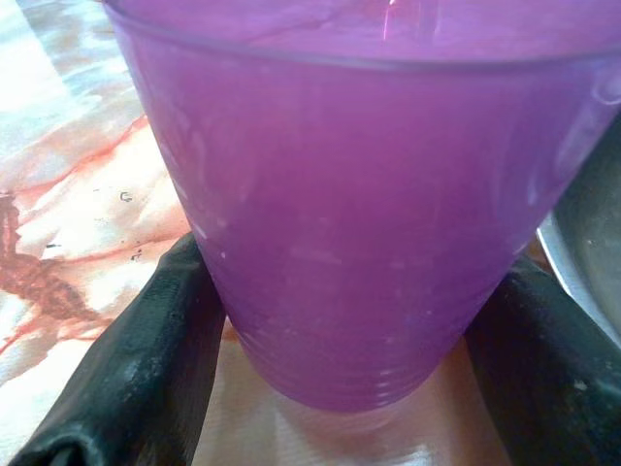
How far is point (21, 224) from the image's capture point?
0.519 feet

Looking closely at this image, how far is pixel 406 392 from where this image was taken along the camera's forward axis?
0.294ft

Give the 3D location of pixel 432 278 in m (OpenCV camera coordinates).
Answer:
(0.017, 0.007, 0.056)

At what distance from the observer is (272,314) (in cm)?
6.4

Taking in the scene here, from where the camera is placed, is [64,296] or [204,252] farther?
[64,296]

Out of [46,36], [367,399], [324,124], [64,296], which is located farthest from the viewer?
[46,36]

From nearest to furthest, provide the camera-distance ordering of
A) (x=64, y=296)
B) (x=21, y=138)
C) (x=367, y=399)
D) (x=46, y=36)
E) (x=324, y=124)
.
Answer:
(x=324, y=124) → (x=367, y=399) → (x=64, y=296) → (x=21, y=138) → (x=46, y=36)

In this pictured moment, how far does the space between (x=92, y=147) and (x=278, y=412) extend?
168 millimetres

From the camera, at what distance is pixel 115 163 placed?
0.602 feet

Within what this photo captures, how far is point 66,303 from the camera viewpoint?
0.13 m

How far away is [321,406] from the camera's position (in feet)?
0.30

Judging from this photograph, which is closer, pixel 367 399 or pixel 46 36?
pixel 367 399

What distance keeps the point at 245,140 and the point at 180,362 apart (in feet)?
0.12

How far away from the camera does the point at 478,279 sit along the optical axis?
0.06 metres

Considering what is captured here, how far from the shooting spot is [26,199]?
0.559 ft

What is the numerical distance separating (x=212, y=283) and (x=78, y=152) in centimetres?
16.1

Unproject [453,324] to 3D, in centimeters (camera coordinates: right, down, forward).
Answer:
(2.5, 1.7, 7.0)

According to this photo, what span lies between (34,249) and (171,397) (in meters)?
0.12

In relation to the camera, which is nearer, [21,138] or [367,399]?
[367,399]

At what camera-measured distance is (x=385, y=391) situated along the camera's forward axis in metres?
0.08

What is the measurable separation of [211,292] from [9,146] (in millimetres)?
199

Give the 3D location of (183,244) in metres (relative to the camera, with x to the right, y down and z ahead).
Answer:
(-0.026, 0.003, 0.078)
